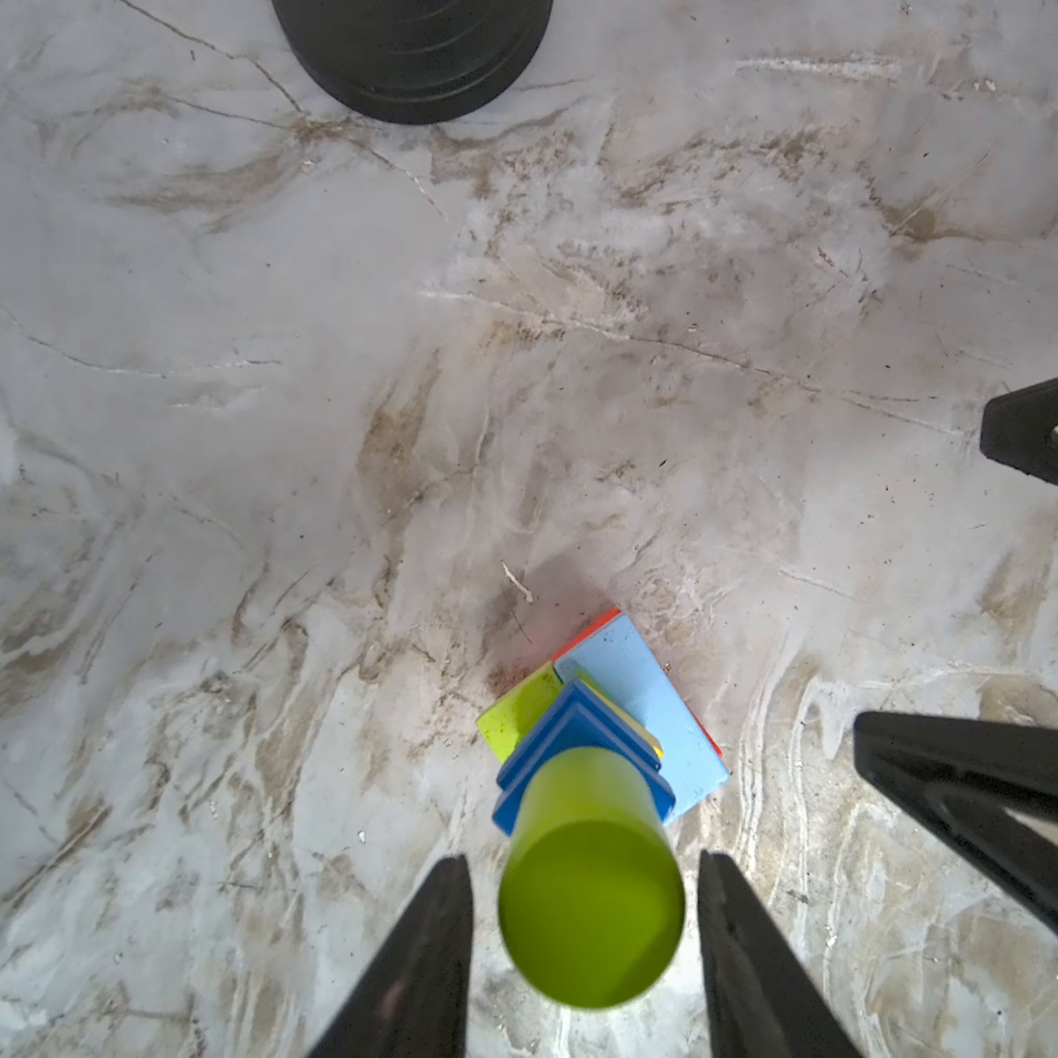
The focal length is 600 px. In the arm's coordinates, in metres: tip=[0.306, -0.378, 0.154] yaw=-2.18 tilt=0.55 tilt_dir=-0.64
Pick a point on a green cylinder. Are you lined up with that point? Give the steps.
Green cylinder: at (590, 901)
Spot straight below the gripper: (587, 902)
Error right in the picture ≈ 0.000 m
Error up in the picture ≈ 0.000 m
Picture right, in the arm's axes = (cos(yaw), sin(yaw)) = (cos(-2.18), sin(-2.18)) = (-0.572, -0.820)
Picture up, in the arm's axes = (-sin(yaw), cos(yaw)) = (0.820, -0.572)
Move = error right × picture right + error up × picture up = 0.000 × (-0.572, -0.820) + 0.000 × (0.820, -0.572) = (0.000, 0.000) m
New position = tip + move = (0.306, -0.378) + (0.000, 0.000) = (0.306, -0.378) m
Distance to move = √(0.000² + 0.000²) = 0.000 m
Lined up (within 0.02 m)? 0.000 < 0.02, so yes
